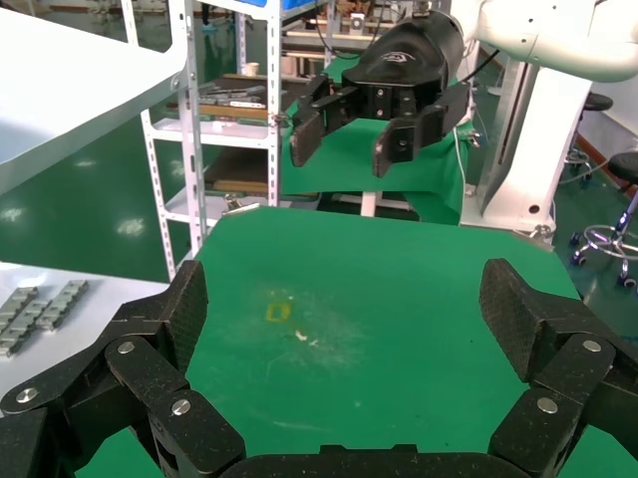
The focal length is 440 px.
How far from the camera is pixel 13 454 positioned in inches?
2.98

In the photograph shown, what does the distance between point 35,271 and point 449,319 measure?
2.390 feet

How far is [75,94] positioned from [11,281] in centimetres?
46.8

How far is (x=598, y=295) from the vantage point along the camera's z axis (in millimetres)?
2078

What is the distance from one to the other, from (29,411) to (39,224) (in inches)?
100.83

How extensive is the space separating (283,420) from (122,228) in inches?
81.46

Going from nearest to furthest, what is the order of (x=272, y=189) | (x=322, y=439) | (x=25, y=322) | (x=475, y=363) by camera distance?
(x=322, y=439), (x=475, y=363), (x=25, y=322), (x=272, y=189)

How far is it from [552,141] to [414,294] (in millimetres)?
1424

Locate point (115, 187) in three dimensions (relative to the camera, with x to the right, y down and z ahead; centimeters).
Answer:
(-123.3, -31.0, 260.1)

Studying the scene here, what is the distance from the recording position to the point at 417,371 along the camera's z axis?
1.673ft

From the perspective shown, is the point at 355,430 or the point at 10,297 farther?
the point at 10,297

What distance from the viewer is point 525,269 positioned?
2.323ft

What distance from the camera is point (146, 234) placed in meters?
2.212

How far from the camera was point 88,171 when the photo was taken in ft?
9.001

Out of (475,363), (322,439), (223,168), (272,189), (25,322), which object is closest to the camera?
(322,439)

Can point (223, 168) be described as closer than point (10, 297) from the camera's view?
No

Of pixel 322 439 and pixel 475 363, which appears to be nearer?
pixel 322 439

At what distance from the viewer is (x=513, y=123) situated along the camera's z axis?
5.633 feet

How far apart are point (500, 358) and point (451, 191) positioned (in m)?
0.846

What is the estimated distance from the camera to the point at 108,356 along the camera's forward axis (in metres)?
0.103

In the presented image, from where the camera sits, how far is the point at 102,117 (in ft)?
1.387

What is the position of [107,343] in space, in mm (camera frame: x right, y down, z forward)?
(-53, 26, 107)

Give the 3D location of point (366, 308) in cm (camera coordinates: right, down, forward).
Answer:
(6.5, 9.6, 60.0)
